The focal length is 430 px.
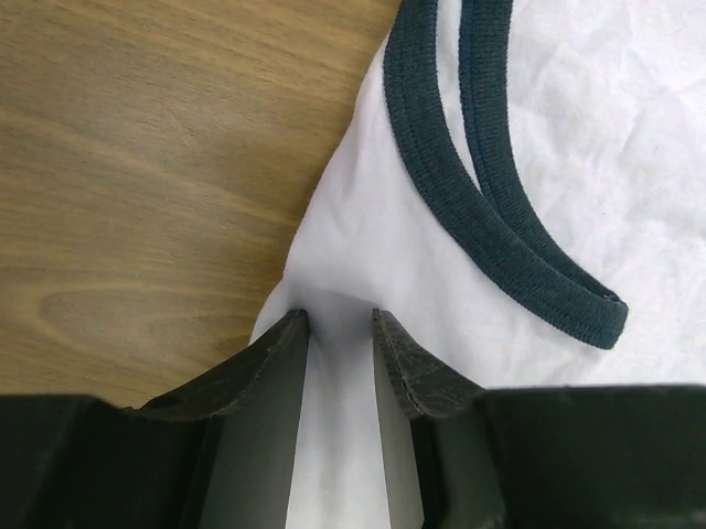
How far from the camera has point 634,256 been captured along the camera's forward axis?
0.172 m

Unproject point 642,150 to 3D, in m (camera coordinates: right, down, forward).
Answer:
(0.109, -0.046, 0.163)

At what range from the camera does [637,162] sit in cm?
16.4

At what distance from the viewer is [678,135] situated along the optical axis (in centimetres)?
16.4

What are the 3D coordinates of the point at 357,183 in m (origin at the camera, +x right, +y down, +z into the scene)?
(0.001, -0.029, 0.143)

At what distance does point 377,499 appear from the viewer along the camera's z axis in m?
0.166

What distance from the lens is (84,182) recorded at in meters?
0.134

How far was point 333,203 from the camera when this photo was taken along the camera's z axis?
0.469 feet

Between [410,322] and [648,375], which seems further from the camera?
[648,375]

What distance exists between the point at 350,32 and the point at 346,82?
0.015 m

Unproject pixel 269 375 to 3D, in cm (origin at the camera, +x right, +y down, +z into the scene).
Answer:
(-1.8, 2.1, 8.8)

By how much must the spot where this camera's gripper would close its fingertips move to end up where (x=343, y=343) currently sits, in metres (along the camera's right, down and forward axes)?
(0.001, 0.009, 0.004)

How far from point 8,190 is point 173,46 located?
2.64 inches

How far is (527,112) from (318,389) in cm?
12.4

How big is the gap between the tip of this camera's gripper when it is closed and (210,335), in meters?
0.046

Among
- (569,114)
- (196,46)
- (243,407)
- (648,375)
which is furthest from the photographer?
(648,375)

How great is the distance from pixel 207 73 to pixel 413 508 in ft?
0.430

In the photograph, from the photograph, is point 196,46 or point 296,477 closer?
point 196,46

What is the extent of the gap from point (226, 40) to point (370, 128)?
52 millimetres

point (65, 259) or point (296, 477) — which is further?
point (296, 477)

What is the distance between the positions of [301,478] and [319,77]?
14.1 centimetres

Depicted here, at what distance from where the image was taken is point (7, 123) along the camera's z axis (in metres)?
0.127

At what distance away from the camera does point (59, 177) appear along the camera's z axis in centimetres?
13.2

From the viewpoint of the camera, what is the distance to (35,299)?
0.454ft

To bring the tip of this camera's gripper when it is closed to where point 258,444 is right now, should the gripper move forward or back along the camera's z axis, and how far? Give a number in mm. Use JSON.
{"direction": "back", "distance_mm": 75}

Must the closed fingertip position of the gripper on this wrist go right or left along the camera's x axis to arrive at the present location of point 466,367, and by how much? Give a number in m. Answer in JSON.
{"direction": "right", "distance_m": 0.048}

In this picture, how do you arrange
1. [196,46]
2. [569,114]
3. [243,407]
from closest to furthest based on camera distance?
[243,407], [196,46], [569,114]
